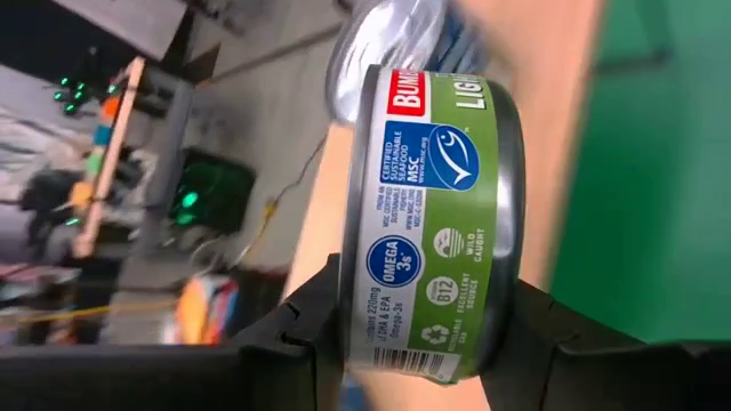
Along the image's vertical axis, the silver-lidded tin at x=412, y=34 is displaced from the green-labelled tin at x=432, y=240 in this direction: up.
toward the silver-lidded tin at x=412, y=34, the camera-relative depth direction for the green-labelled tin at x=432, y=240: farther
